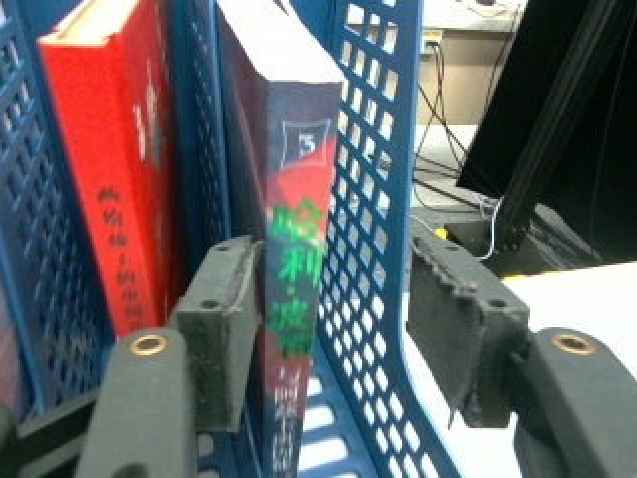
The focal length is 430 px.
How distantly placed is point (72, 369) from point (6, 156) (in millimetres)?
119

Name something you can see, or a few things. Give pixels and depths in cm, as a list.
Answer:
- red book [114, 170]: 8.6 cm
- dark paperback [301, 228]: 9.0 cm

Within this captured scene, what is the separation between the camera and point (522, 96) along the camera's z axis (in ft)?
4.378

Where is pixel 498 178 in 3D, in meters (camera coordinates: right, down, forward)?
(0.626, -0.212, 1.534)

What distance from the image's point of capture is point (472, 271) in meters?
0.085

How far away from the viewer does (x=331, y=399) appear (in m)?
0.301

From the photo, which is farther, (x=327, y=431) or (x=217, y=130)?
(x=327, y=431)

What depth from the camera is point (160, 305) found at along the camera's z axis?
0.341 feet

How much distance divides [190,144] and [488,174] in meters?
1.448

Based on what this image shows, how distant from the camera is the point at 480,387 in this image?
0.250ft

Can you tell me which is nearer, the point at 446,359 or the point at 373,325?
the point at 446,359

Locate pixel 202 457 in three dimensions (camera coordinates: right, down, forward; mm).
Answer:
(-71, 133, 258)

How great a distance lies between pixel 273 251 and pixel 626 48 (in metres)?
1.427

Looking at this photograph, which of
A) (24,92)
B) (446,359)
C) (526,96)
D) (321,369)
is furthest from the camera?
(526,96)

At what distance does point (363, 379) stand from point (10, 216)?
206mm

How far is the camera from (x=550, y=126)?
4.304 feet

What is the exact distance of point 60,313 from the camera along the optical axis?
21.4cm

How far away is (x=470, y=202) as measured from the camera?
1803 millimetres
